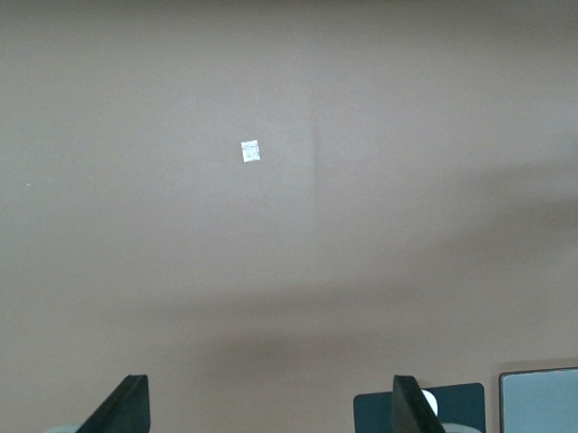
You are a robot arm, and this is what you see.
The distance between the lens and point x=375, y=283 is 62.1 centimetres.
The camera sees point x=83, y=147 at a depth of 60.3 centimetres.
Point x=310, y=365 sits 62.2 centimetres from the camera.
